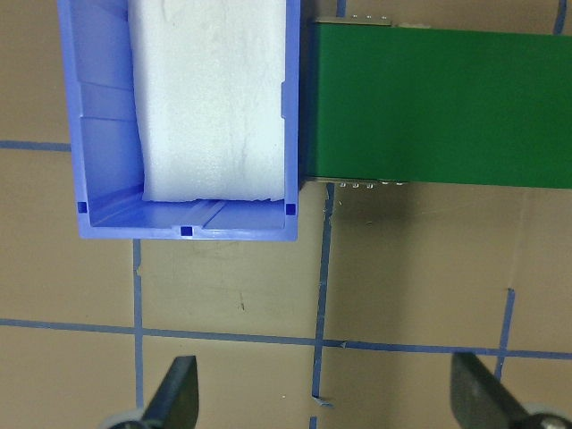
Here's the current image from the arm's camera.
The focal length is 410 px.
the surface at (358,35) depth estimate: 16 inches
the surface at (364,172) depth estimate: 17 inches
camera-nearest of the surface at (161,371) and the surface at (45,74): the surface at (45,74)
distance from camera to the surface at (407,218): 20 inches
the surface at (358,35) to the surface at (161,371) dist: 19 inches
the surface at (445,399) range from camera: 22 inches
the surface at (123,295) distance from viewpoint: 21 inches
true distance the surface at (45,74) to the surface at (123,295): 11 inches
